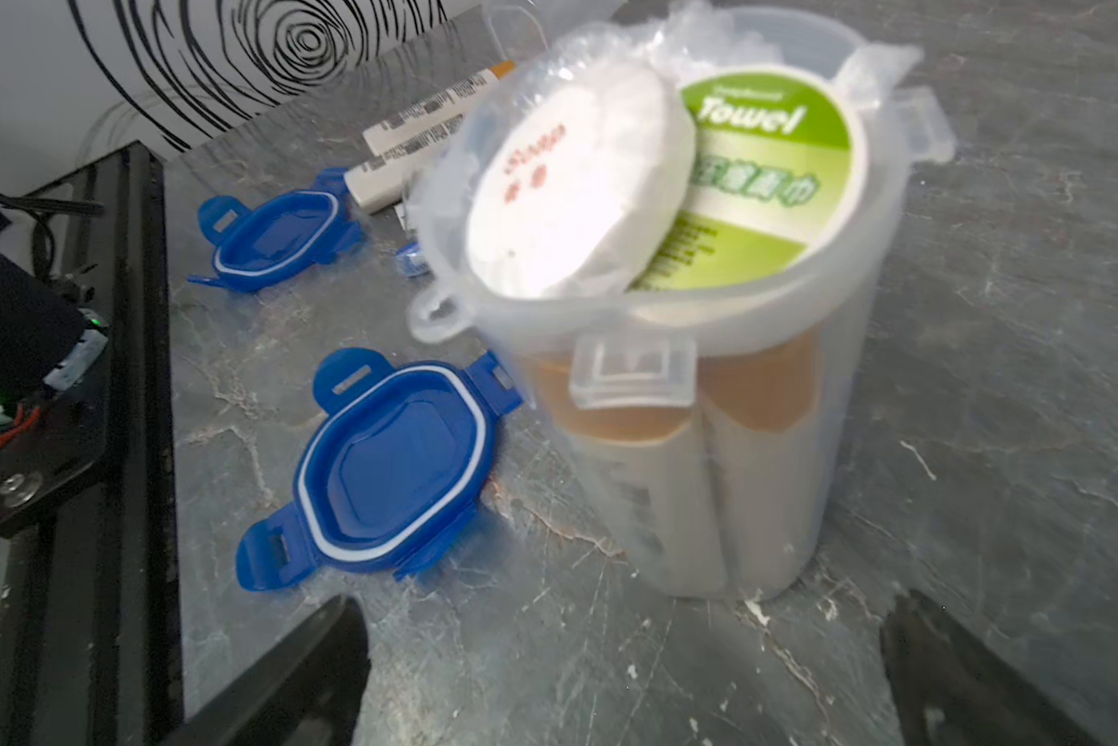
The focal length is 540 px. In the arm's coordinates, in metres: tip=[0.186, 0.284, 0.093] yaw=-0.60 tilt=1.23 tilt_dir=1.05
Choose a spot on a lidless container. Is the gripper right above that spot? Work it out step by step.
Lidless container: pixel (697, 304)
Going straight down, the gripper lands at: (688, 715)
Offset right in the picture ≈ 0.019 m
Offset up in the picture ≈ 0.018 m
Picture right, in the arm's axes = (cos(yaw), sin(yaw)) = (cos(-0.60), sin(-0.60)) = (0.825, -0.565)
Picture up, in the arm's axes = (-sin(yaw), cos(yaw)) = (0.565, 0.825)
Move = offset right × picture right + offset up × picture up = 0.019 × (0.825, -0.565) + 0.018 × (0.565, 0.825) = (0.026, 0.004) m
Target = tip + move = (0.186, 0.284) + (0.026, 0.004) = (0.212, 0.288) m
Distance to move = √(0.026² + 0.004²) = 0.026 m
Lined up (within 0.02 m)? 0.026 ≥ 0.02, so no
